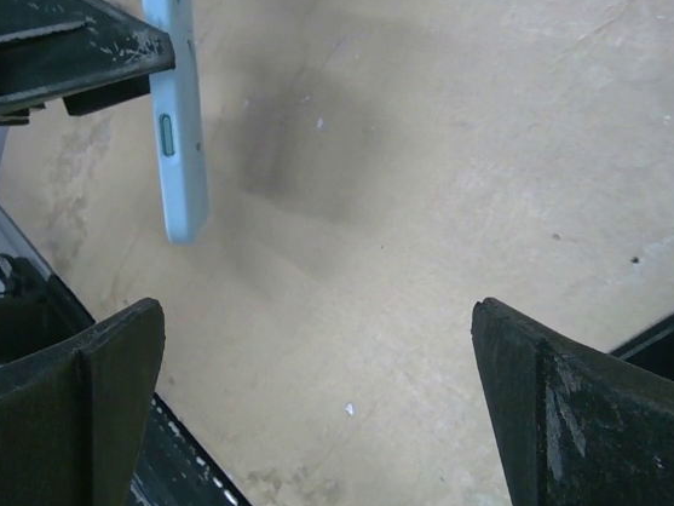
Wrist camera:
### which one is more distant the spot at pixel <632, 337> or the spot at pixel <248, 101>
spot at pixel <248, 101>

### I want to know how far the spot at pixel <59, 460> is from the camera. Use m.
0.089

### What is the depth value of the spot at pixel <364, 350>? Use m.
0.281

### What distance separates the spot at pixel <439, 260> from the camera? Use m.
0.258

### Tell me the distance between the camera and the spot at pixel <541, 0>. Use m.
0.237

